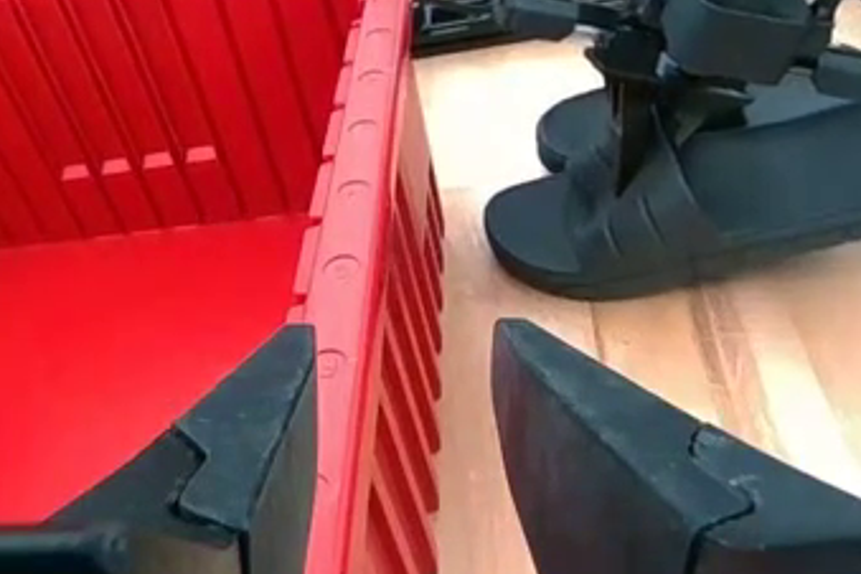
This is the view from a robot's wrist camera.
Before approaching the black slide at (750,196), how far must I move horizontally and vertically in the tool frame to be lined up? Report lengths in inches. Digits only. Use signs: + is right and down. [7.8, 3.1]
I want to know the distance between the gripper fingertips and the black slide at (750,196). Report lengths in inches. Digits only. 14.0
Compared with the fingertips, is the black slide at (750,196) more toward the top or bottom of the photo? top
